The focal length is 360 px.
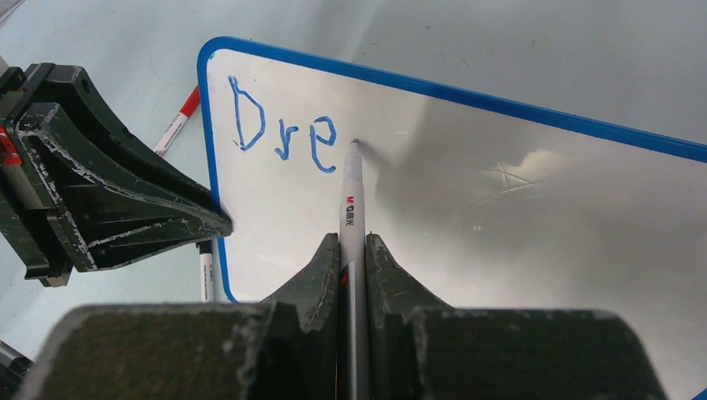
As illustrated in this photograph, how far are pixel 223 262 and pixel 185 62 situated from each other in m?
0.266

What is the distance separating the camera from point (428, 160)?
17.7 centimetres

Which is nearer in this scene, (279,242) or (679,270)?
(679,270)

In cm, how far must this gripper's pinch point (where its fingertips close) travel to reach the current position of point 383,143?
5.7

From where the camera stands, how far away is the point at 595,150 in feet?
0.491

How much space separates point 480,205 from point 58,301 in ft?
1.315

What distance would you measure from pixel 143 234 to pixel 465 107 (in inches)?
7.88

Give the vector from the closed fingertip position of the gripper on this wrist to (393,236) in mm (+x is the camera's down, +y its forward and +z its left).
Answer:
(3, 59, -22)

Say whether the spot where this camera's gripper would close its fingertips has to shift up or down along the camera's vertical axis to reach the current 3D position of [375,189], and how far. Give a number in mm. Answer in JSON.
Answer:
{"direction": "up", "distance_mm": 24}

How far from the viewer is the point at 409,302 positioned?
0.080 meters

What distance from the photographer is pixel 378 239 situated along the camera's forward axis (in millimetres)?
134

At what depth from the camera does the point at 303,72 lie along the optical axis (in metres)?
0.177

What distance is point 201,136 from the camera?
375mm

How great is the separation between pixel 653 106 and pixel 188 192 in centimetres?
39.2

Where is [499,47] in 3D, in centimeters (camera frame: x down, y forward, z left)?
(-15.4, 35.5, -14.3)

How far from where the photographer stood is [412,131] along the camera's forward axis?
17.2 centimetres

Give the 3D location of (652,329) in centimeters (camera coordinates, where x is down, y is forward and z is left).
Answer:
(6.7, 18.7, -15.6)

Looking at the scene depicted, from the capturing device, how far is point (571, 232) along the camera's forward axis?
7.08 inches

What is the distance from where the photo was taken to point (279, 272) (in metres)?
0.256

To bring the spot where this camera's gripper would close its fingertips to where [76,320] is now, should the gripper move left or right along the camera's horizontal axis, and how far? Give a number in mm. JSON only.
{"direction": "left", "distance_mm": 27}

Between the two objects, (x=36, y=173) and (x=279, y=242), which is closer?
(x=36, y=173)

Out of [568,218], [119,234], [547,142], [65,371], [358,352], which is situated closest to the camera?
[65,371]

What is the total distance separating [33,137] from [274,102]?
106 mm

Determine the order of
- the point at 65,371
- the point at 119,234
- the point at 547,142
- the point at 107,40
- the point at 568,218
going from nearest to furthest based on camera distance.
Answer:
1. the point at 65,371
2. the point at 547,142
3. the point at 568,218
4. the point at 119,234
5. the point at 107,40

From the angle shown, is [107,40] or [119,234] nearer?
[119,234]

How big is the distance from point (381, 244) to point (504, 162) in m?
0.078

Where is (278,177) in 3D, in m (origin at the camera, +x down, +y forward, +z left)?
(-0.015, 0.212, 0.046)
